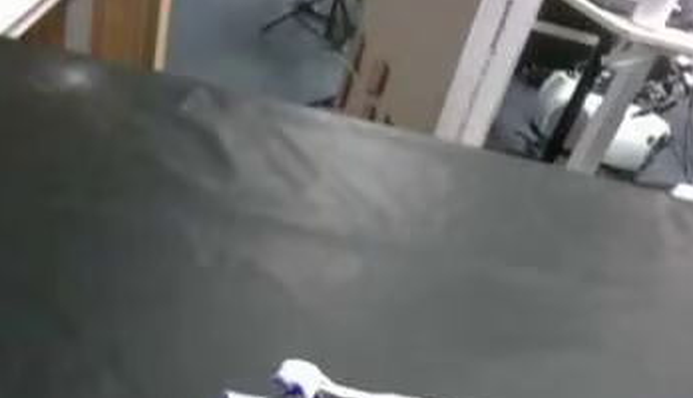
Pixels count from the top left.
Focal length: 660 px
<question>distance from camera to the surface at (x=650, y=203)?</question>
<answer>65 cm</answer>
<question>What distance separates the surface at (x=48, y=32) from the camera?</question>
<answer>108 cm</answer>
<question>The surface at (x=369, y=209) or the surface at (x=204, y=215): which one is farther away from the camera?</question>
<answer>the surface at (x=369, y=209)</answer>
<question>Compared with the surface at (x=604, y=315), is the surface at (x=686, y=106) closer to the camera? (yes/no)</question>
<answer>no</answer>
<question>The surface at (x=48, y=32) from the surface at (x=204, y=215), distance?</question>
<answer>83 cm</answer>
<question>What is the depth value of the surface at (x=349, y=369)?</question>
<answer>34 cm</answer>
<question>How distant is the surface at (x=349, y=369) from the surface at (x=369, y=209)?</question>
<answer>17 cm</answer>
